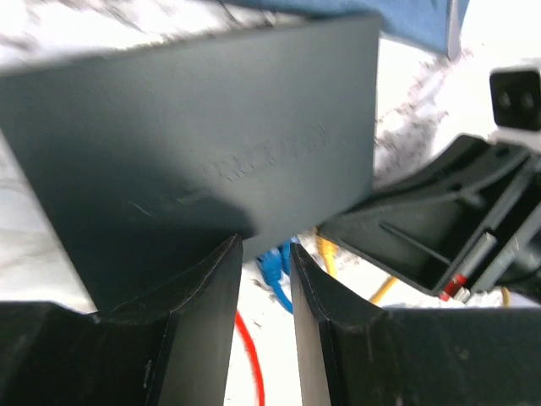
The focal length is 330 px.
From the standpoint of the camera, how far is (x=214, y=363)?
108 mm

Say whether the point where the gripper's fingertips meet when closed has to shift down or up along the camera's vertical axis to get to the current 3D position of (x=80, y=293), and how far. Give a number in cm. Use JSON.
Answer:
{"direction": "down", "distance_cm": 2.0}

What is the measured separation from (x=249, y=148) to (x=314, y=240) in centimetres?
10.8

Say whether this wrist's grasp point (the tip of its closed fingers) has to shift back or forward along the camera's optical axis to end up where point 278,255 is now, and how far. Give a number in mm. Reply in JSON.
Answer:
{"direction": "forward", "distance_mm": 41}

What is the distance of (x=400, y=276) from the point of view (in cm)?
20.3

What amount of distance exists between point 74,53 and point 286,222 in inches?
4.35

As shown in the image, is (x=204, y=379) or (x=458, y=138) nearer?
(x=204, y=379)

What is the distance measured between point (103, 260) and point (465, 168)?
0.196 meters

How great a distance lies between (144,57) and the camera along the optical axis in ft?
0.336

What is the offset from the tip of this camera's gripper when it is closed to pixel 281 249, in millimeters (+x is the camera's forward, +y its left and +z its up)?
(41, -12, -5)

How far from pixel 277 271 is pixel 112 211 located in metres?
0.109

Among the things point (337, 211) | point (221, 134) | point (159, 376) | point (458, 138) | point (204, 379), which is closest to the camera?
point (159, 376)

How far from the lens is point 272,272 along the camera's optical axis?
198 millimetres

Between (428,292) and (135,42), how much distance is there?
0.200 metres

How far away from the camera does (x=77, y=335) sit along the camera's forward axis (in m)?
0.041

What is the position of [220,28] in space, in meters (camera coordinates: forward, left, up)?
(0.138, 0.022, 0.075)

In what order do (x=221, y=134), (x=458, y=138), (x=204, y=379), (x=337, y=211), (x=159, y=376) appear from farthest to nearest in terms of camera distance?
(x=458, y=138), (x=337, y=211), (x=221, y=134), (x=204, y=379), (x=159, y=376)

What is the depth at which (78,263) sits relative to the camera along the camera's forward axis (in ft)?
0.374

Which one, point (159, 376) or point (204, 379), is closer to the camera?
point (159, 376)

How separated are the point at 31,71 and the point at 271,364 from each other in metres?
0.236

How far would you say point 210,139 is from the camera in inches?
4.95

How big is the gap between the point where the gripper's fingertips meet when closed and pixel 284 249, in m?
0.043

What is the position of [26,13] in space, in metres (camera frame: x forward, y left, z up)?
(0.102, 0.077, 0.060)

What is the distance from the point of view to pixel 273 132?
14.2 cm

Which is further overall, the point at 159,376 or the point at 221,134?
the point at 221,134

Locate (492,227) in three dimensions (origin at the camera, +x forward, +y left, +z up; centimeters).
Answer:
(18.8, -12.6, -1.1)

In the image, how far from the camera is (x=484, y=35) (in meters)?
0.258
